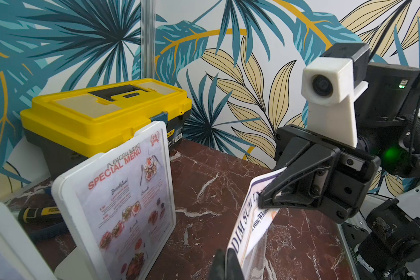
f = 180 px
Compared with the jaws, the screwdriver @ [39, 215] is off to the left.
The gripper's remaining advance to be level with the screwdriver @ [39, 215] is 17.7 cm.
